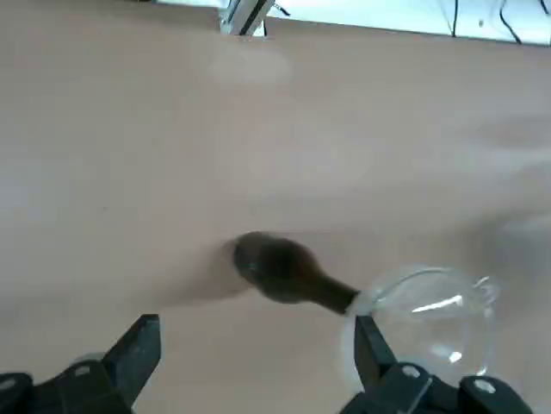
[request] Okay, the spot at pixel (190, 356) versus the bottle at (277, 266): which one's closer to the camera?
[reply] bottle at (277, 266)
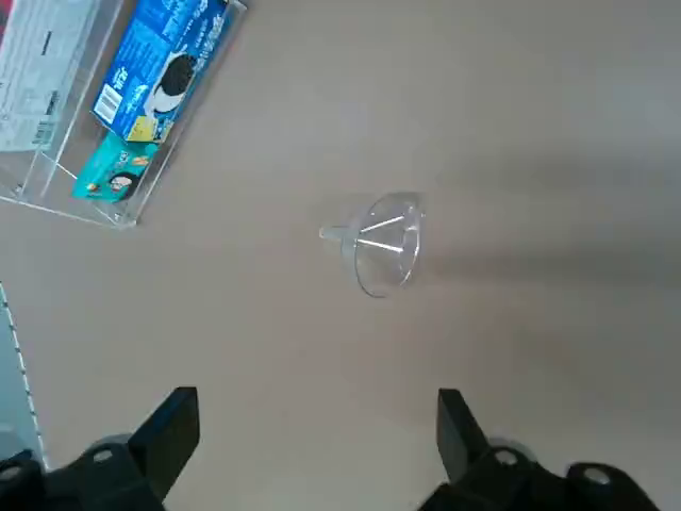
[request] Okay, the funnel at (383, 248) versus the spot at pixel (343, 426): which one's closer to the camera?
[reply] funnel at (383, 248)
